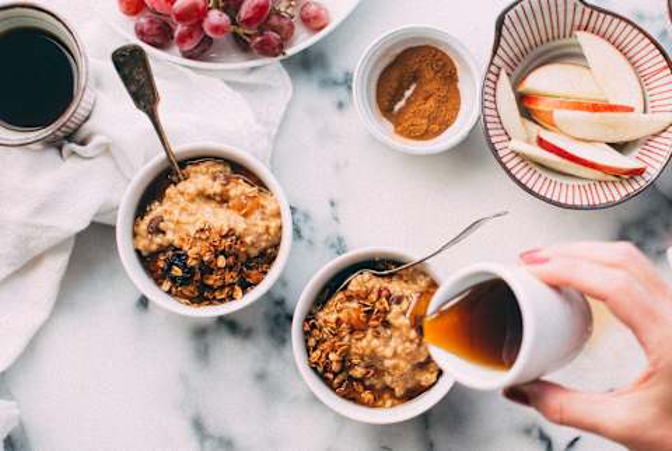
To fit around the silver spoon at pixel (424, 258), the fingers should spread 3.5cm.
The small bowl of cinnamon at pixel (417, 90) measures 7.9cm across.
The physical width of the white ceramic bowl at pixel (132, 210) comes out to 10.3cm.
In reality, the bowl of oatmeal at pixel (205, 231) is 10.2cm wide.
